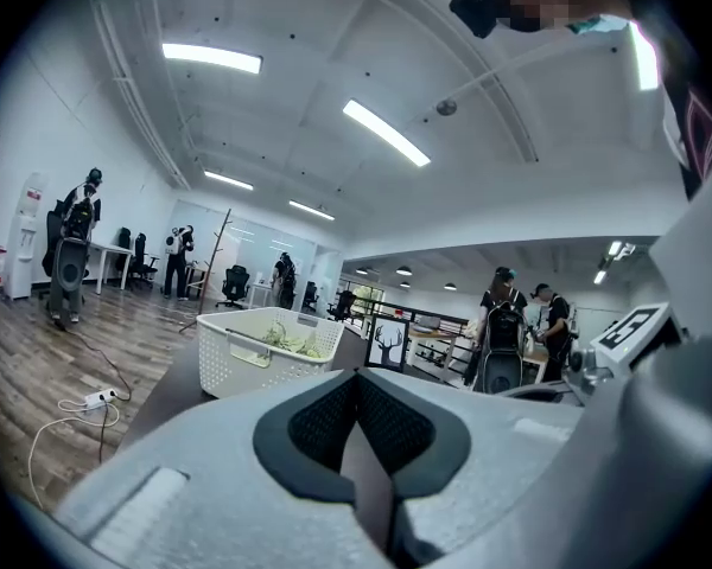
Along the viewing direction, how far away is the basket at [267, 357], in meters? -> 0.25
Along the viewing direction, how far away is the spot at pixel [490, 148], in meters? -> 1.96
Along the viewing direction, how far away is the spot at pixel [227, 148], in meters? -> 3.16
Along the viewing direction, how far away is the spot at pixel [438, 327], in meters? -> 2.49
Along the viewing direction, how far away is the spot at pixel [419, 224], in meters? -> 3.46
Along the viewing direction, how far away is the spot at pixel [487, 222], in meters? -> 2.26
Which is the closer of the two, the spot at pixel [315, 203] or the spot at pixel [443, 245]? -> spot at pixel [443, 245]
